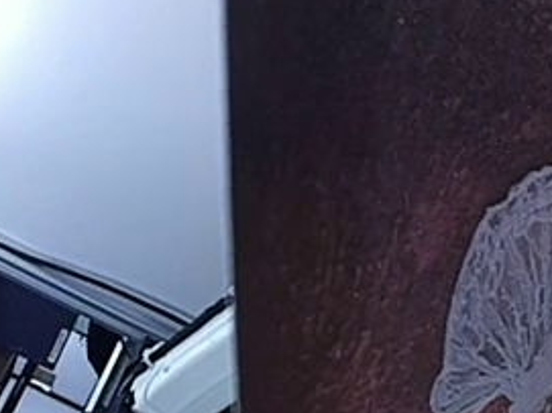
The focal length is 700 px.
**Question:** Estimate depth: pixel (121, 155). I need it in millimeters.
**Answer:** roughly 661 millimeters

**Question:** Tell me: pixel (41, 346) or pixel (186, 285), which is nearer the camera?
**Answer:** pixel (186, 285)

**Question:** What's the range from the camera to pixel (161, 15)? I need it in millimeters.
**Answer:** roughly 577 millimeters

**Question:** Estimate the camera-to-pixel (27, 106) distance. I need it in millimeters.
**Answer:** roughly 648 millimeters

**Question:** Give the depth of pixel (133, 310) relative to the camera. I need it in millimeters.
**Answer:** roughly 762 millimeters

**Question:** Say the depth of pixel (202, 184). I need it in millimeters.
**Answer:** roughly 663 millimeters

